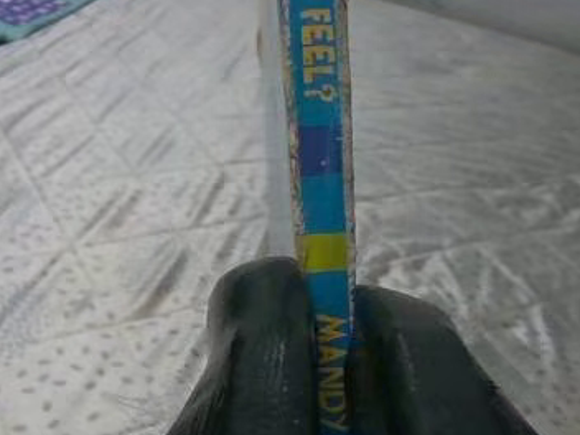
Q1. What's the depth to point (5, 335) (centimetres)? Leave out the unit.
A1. 46.8

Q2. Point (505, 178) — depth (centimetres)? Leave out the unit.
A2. 82.7

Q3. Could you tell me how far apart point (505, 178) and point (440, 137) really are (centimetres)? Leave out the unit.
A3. 10.3

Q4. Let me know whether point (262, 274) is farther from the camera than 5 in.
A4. No

